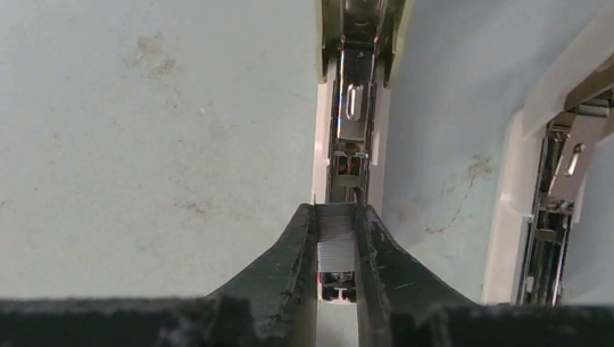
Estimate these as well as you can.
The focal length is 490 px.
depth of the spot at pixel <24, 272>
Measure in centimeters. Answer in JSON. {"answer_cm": 23}
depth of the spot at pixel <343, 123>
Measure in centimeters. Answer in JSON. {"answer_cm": 17}
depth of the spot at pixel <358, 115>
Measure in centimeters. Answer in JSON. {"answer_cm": 17}
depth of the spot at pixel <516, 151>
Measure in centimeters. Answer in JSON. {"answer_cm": 20}
